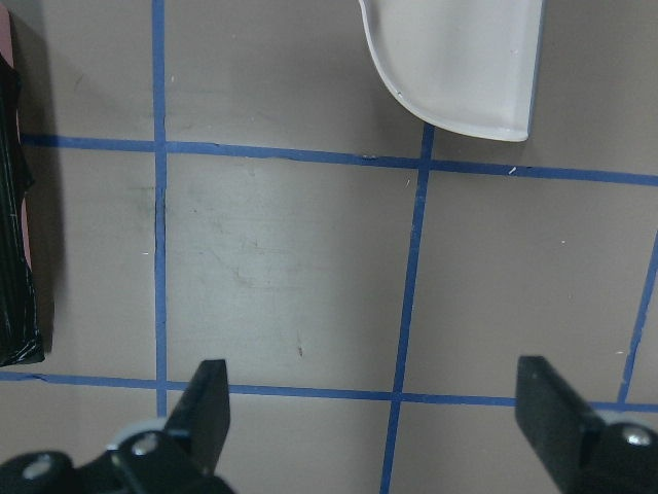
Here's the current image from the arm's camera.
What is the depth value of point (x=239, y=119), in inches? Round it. 17
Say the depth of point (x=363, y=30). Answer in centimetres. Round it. 41
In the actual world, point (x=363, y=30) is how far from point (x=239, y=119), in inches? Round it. 5
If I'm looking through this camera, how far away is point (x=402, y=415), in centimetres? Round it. 50
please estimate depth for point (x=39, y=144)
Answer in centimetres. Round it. 42
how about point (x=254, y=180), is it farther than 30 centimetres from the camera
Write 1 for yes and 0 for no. 1
